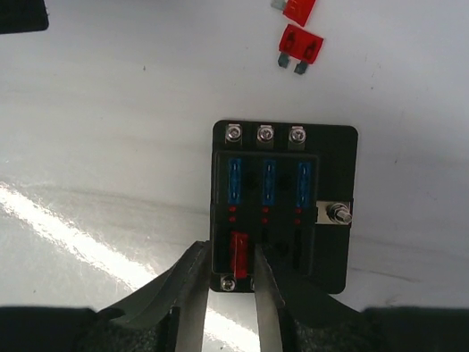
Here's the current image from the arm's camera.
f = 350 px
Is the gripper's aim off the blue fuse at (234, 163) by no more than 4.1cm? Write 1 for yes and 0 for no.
1
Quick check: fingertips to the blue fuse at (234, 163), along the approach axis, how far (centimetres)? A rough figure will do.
About 3cm.
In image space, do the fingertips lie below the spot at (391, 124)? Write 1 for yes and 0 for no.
1.
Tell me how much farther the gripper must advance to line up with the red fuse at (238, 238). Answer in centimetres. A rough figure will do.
About 1cm.
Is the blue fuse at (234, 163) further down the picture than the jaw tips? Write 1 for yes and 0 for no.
0.
